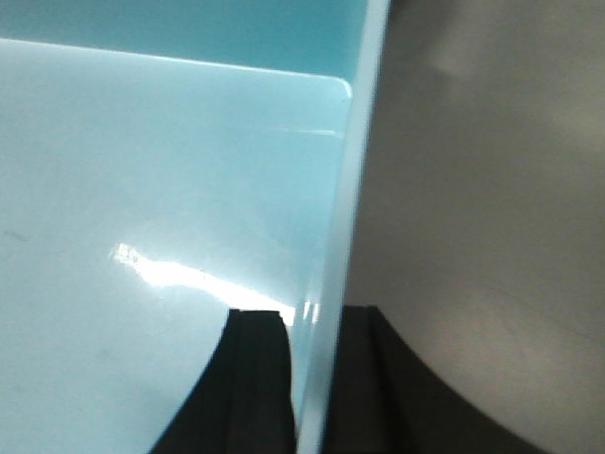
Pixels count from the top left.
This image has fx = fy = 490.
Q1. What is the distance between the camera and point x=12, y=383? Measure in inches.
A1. About 7.3 in.

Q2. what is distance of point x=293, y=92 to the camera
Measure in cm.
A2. About 20.5 cm.

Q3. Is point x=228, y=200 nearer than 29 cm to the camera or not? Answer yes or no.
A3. Yes.

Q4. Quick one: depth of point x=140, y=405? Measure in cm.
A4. About 18.4 cm.

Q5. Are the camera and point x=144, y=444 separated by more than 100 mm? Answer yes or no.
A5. Yes.

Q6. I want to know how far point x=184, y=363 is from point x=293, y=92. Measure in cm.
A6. About 11.6 cm.

